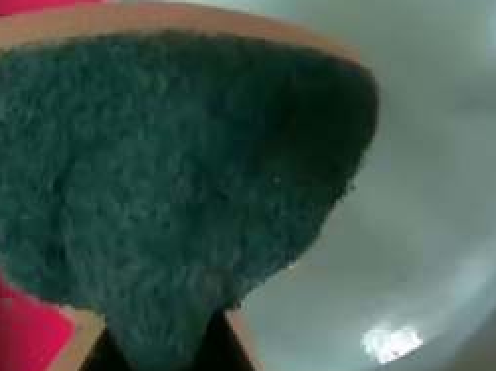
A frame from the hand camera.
The dark green sponge should sit in the middle of the final image. Adding canvas is not allowed, only trimming: which side, left or right? right
If the camera wanted to lean toward the dark green sponge, which way would it lean, left or right? left
